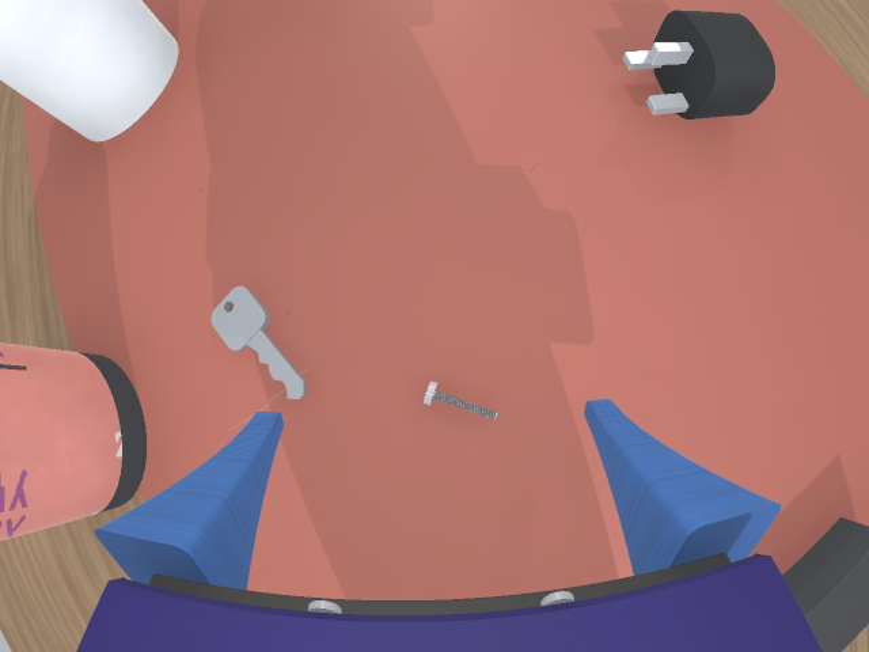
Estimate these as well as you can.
### Does the block located at [834, 584] appear on the right-hand side relative to the gripper?
Options: No | Yes
Yes

### Checking alignment with the key located at [253, 334]: does the arm go left or right?
Options: left | right
left

### Would the hand remain short of the charger located at [706, 65] following a 62 millimeters forward move along its axis?
Options: Yes | No
No

